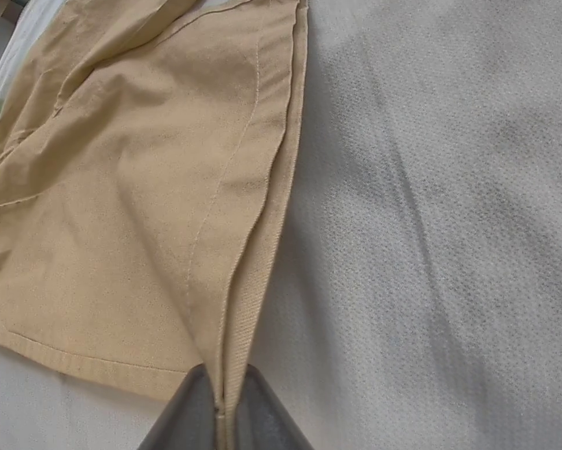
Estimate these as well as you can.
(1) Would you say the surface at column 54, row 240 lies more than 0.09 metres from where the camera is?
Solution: Yes
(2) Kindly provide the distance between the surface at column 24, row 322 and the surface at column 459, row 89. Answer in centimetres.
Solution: My estimate is 32.8 centimetres.
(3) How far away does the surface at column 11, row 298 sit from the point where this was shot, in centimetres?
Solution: I'd estimate 20.7 centimetres.
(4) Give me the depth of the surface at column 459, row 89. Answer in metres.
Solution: I'd estimate 0.109 metres.
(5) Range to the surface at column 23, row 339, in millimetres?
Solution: I'd say 184 millimetres.
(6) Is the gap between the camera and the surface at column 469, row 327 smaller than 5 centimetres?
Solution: No
